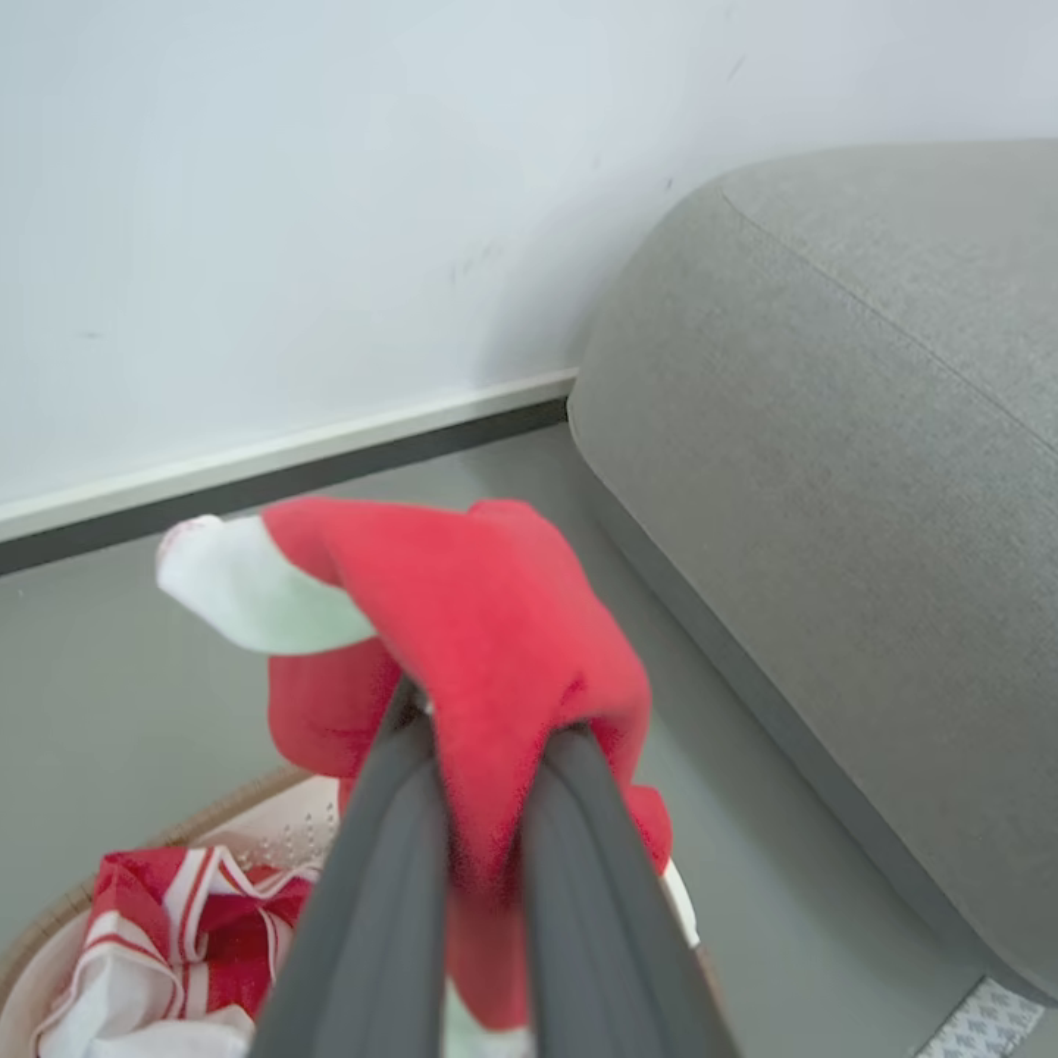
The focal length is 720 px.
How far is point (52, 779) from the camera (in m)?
0.49
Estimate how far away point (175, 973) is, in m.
0.32
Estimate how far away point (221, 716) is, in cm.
53.8
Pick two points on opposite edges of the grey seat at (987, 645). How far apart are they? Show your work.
True size ~ 53.9 cm
Edges: (987, 144), (987, 961)
Apparent size = 961 - 144 = 817 px
